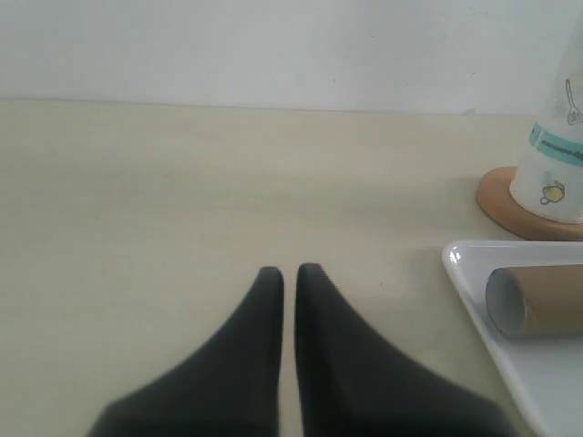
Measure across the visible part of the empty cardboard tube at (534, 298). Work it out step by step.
True span ≈ 4.8 cm
Endpoints: (533, 267), (536, 338)
Span in pixels = sqrt((536 - 533)^2 + (338 - 267)^2) = 71 px
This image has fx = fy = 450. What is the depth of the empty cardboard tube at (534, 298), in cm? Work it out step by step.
Depth = focal length * true span / span in pixels = 450 * 4.8 / 71 = 30.4 cm
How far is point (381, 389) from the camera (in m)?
0.061
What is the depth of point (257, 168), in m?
0.519
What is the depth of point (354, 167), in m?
0.536
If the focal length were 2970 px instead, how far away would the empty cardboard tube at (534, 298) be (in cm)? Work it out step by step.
Depth = focal length * true span / span in pixels = 2970 * 4.8 / 71 = 200.8 cm
